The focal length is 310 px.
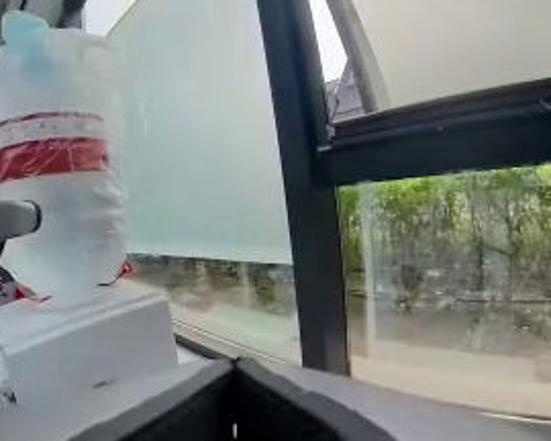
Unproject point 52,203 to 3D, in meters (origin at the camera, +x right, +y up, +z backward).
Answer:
(-0.331, 0.025, -0.388)

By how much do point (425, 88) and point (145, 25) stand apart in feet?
3.92

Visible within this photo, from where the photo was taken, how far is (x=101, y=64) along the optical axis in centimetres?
43.3

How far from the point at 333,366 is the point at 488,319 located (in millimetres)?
388

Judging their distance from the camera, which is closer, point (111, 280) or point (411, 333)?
point (111, 280)

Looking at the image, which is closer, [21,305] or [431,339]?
[21,305]

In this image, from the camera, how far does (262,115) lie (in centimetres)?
86.0

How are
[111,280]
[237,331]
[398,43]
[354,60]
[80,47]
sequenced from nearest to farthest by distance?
[80,47] < [111,280] < [398,43] < [354,60] < [237,331]

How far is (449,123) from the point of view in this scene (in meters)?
0.52

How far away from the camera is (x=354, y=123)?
0.63 m

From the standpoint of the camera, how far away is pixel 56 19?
1763 millimetres

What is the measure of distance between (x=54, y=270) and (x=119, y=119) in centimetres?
29.3

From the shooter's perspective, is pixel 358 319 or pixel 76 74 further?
pixel 358 319

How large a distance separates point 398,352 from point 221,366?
31.63 inches

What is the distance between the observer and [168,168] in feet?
3.98

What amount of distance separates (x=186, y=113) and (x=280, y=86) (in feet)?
1.75

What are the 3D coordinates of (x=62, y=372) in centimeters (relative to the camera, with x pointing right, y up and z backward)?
(-30.0, -22.4, -35.5)

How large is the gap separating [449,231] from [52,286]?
787mm

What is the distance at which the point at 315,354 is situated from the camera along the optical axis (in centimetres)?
74.5

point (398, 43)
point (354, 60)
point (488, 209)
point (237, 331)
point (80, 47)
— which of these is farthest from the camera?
point (237, 331)

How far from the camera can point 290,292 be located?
0.96 m

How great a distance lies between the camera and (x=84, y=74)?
413 millimetres

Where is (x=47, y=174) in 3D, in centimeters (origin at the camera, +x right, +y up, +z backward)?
(-33.6, 6.8, -38.1)
